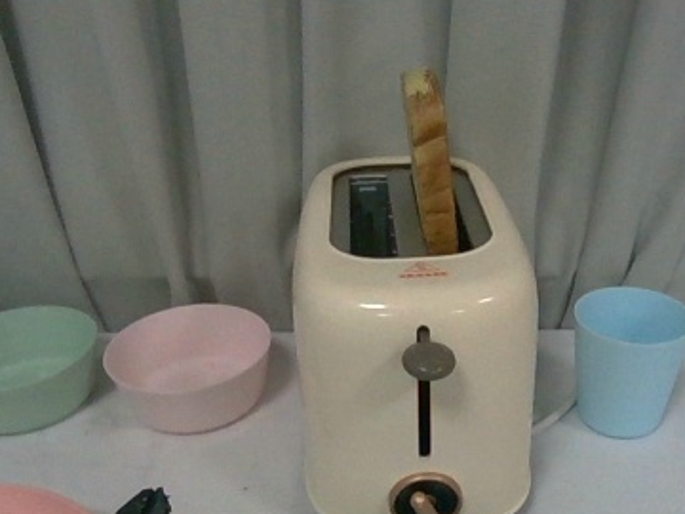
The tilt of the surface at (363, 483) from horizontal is 88°.
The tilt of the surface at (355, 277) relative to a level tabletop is 8°.
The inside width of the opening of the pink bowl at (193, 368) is 10.7 cm.
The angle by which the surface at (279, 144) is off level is 84°.
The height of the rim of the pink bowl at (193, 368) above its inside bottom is 4.0 cm.
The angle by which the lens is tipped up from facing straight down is 64°.
